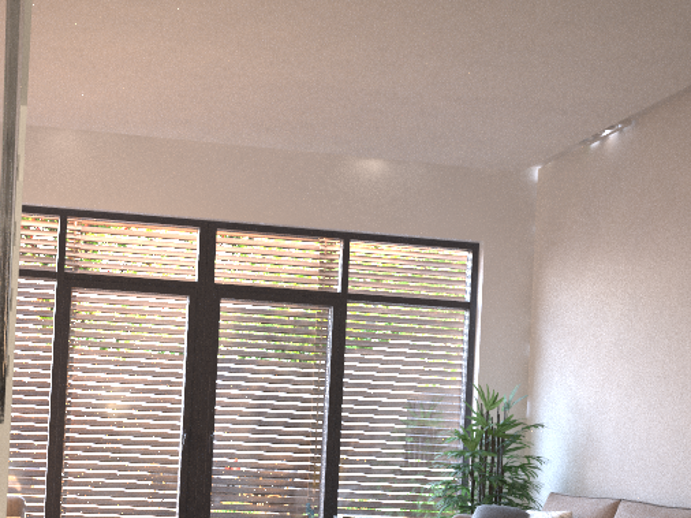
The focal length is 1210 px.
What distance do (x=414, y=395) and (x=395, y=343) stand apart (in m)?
0.46

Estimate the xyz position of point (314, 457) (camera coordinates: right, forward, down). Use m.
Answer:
(-0.24, 9.73, 1.60)

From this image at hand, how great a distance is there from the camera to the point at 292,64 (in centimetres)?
745

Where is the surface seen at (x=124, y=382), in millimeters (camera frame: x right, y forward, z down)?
(-1734, 9403, 957)

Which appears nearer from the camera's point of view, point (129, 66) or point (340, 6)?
point (340, 6)

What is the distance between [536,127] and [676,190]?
106 centimetres

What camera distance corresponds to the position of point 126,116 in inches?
342

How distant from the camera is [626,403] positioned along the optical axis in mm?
8529

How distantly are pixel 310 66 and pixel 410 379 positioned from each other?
3.43m

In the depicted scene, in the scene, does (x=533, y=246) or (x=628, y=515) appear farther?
(x=533, y=246)

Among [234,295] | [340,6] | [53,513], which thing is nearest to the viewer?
[340,6]

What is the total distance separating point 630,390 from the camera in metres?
8.50

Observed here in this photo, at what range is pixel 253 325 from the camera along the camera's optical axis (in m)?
9.75

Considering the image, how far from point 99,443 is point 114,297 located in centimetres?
116

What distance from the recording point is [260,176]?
32.0ft

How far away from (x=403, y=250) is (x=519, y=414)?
1659mm

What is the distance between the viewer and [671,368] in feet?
26.3

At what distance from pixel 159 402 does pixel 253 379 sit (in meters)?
0.79

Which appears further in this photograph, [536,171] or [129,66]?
[536,171]

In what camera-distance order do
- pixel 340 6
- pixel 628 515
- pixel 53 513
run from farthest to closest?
pixel 53 513, pixel 628 515, pixel 340 6

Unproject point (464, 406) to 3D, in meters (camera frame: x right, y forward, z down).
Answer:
(0.99, 10.07, 1.22)

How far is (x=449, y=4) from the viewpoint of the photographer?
6438 millimetres

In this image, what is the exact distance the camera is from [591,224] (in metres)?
9.34
